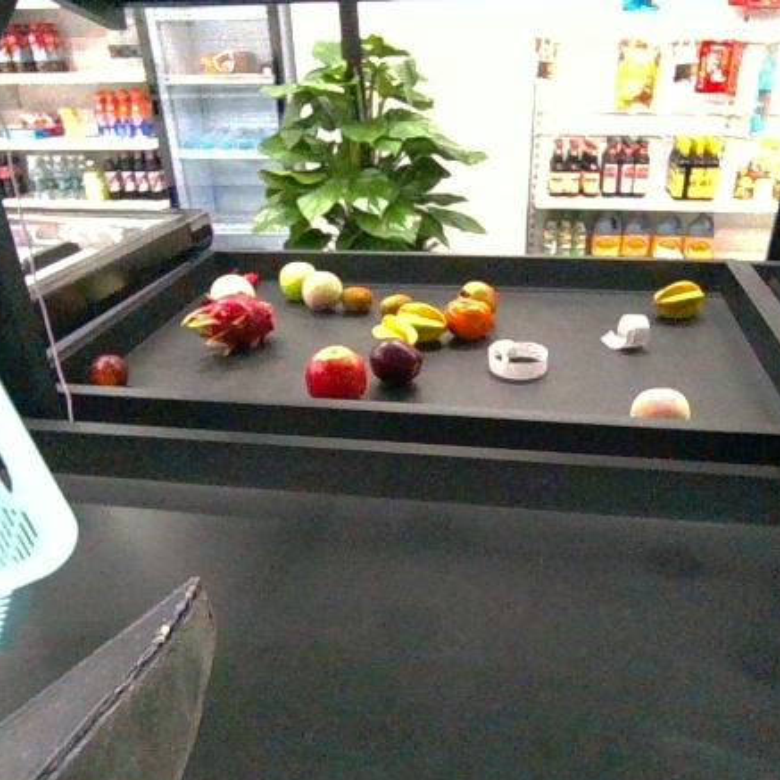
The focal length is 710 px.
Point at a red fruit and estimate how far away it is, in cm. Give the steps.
Position in the image: (334, 370)
Edge pixels: (306, 372), (365, 372)
Span in the image = 365 − 306 = 59 px
Actual span ≈ 9.0 cm
Depth = focal length × actual span ÷ span in the image = 710 × 9.0 ÷ 59 = 108.3 cm
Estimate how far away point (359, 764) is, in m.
0.570
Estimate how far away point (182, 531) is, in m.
0.821
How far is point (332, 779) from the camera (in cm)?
55.8
